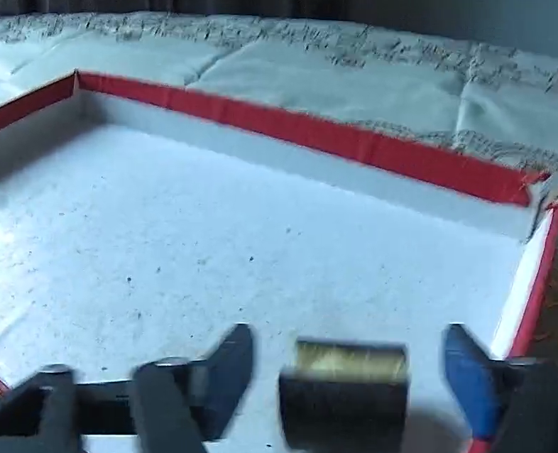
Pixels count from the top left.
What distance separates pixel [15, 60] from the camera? 49.5 cm
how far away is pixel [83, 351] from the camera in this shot 19.3 cm
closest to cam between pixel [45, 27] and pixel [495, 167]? Pixel [495, 167]
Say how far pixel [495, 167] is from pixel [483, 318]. 7.3 cm
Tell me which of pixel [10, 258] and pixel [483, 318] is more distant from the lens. Pixel [10, 258]
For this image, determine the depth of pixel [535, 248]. 20.3 cm
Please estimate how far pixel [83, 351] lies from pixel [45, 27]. 54.0 cm
